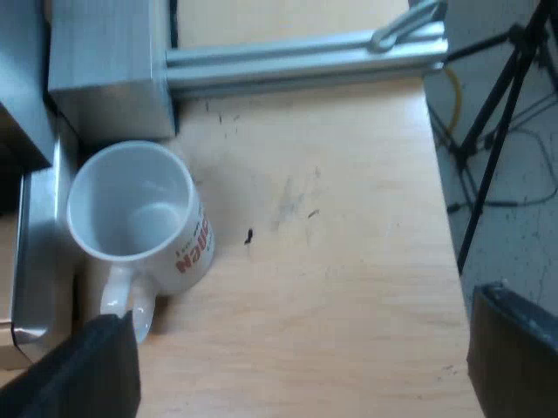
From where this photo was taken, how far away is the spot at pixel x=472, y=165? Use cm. Roughly 122.8 centimetres
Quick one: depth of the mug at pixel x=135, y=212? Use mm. Roughly 419 millimetres
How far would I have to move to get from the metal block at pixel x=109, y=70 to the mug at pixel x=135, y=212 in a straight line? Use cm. Roughly 10.9 centimetres
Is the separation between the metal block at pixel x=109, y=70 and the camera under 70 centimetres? Yes
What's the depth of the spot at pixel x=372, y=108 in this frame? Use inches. Roughly 18.5 inches
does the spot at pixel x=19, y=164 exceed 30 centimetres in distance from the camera Yes
